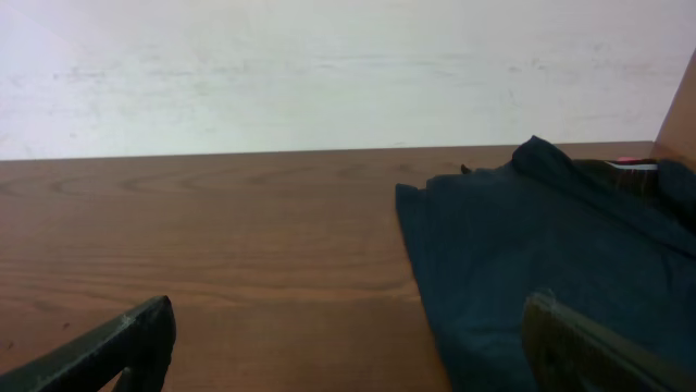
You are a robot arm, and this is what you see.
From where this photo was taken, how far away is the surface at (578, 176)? 44.6 cm.
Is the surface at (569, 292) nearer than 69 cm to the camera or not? Yes.
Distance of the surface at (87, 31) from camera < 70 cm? Yes.
